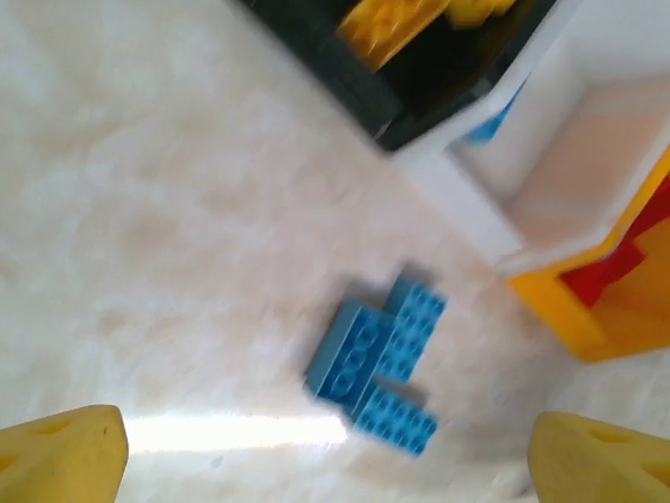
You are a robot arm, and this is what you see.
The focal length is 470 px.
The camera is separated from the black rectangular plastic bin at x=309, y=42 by 22.4 cm.
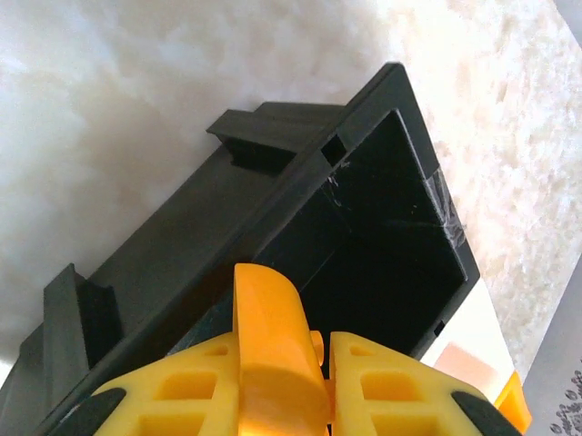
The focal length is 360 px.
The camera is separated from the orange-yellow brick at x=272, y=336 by 7.3 cm.
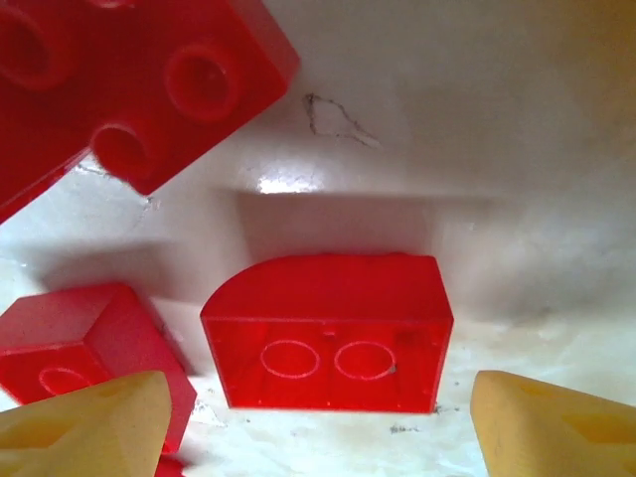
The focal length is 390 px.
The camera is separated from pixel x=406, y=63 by 6.8 cm.
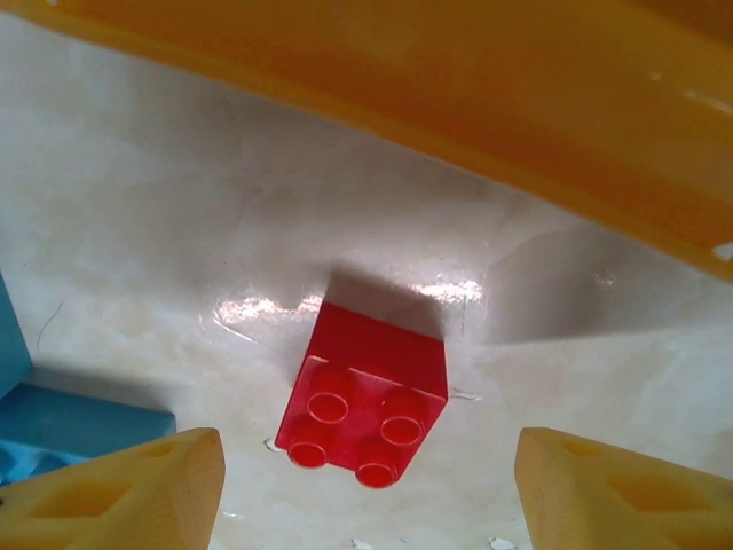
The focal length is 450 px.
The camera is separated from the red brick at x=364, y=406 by 9.7 cm.
